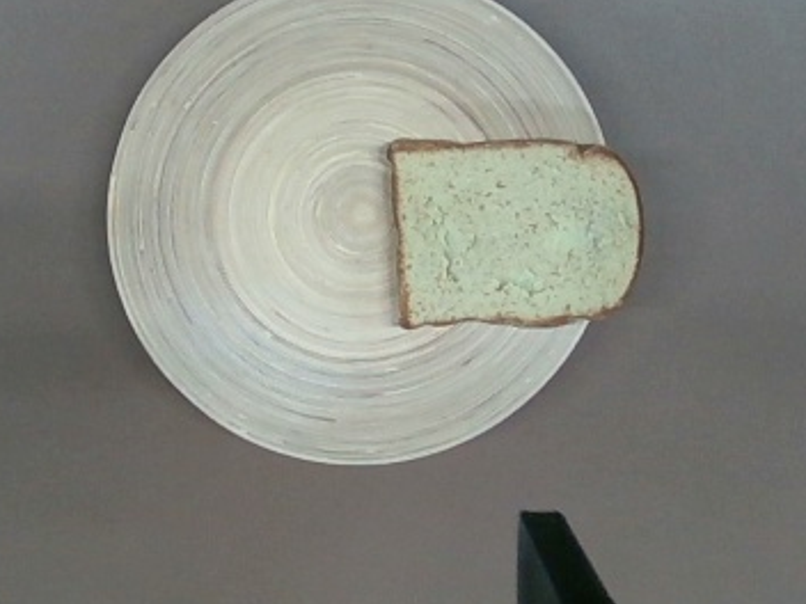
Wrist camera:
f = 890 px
**Question:** If you kept only the pixel columns with index above width / 2, would the part of the plate @ x=250, y=223 still be visible?
**Answer:** No

**Question:** To slide the plate @ x=250, y=223 to the horizontal centre of the photo, which way should it move, right or left?
**Answer:** Right

